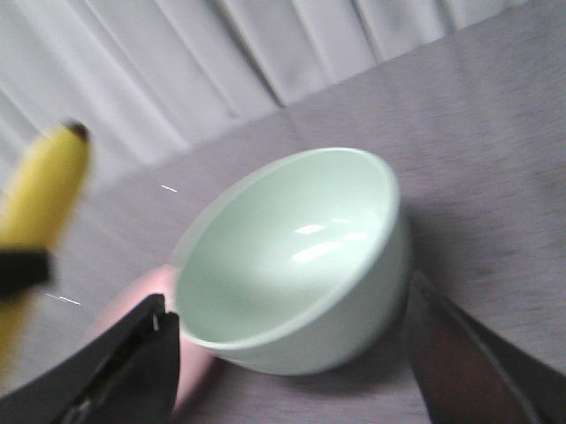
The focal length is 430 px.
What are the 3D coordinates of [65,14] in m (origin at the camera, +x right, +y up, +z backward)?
(-0.381, 0.333, -0.780)

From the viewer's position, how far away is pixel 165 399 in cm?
10.6

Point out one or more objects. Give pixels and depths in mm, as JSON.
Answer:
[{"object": "bowl", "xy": [292, 256], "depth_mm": 423}, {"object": "held banana", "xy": [40, 199], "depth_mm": 258}]

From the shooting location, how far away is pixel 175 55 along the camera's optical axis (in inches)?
30.81

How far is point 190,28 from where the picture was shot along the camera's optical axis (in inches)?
29.37

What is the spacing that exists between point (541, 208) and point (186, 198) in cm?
52.7

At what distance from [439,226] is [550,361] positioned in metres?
0.15

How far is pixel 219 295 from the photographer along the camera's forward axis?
384 millimetres

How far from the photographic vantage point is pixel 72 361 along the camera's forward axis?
0.08 metres

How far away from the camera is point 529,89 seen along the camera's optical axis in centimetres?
47.4

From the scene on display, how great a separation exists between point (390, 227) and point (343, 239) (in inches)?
5.39

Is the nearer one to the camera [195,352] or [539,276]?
[539,276]

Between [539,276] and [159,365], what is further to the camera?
[539,276]

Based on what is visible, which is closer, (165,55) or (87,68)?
(165,55)

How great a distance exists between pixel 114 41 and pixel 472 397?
0.84 metres

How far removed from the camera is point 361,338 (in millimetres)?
285

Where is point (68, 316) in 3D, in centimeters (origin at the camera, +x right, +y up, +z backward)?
(-30.4, -16.5, -63.0)

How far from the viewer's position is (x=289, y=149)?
663 mm
